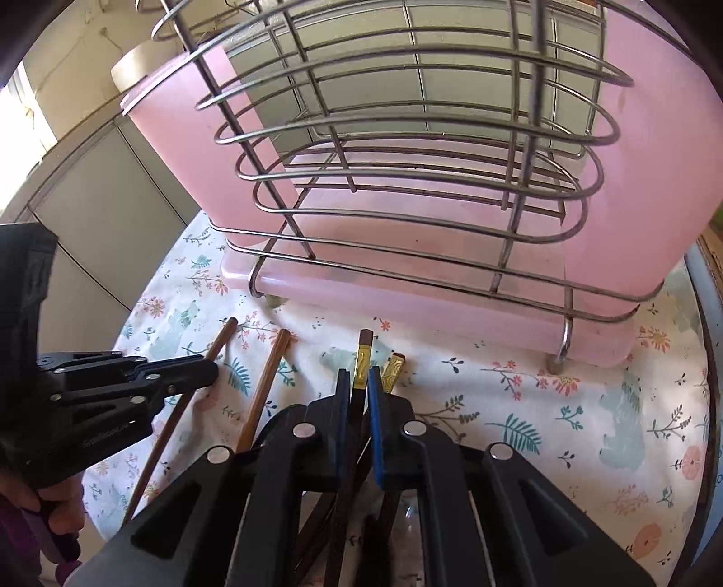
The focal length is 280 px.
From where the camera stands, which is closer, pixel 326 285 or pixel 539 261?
pixel 539 261

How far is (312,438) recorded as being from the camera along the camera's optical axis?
7.6 cm

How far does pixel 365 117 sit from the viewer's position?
0.063 meters

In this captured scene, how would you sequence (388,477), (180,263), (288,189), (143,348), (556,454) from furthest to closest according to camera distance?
(180,263) → (143,348) → (288,189) → (556,454) → (388,477)

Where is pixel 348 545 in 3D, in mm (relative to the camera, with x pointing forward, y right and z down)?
(98, -5, 115)

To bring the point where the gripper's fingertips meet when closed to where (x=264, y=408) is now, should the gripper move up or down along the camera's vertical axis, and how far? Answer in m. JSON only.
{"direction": "down", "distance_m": 0.022}

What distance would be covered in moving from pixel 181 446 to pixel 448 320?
0.184 metres

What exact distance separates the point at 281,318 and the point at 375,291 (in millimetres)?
75

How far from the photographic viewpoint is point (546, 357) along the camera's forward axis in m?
0.127

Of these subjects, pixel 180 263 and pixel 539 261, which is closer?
pixel 539 261

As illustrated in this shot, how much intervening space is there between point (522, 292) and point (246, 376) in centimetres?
16.1

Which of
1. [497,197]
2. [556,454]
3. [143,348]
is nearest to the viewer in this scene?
[556,454]

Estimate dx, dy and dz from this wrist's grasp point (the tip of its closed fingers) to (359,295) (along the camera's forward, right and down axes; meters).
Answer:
(0.010, -0.001, -0.042)

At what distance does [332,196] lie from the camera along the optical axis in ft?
0.577

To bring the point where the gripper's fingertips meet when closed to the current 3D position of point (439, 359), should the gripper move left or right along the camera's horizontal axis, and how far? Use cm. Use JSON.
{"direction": "right", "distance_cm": 4.1}

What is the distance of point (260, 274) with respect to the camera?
0.528 ft

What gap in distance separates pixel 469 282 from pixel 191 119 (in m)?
0.150

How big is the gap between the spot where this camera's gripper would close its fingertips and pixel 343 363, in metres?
0.024

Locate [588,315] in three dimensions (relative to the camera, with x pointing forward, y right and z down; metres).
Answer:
(0.094, 0.103, 0.004)

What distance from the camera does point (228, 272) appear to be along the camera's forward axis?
6.86 inches

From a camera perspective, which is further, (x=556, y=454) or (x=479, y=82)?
(x=479, y=82)

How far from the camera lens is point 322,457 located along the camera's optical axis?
72 mm

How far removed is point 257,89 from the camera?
0.661 metres

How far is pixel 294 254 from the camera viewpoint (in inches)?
6.11

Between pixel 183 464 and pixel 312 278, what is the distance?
150mm

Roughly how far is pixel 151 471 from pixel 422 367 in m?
0.198

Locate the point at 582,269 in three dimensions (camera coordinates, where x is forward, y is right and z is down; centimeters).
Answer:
(8.7, 9.1, -1.6)
